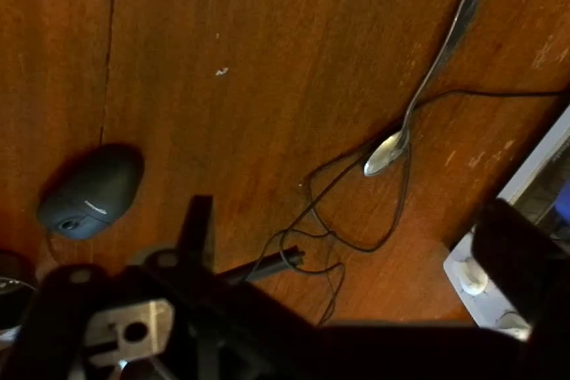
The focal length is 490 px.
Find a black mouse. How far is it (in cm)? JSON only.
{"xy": [90, 198], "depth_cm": 39.1}
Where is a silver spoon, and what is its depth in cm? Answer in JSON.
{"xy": [390, 149], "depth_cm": 48.6}
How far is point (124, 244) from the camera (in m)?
0.489
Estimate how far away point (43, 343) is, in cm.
8.7
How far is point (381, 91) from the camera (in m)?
0.447
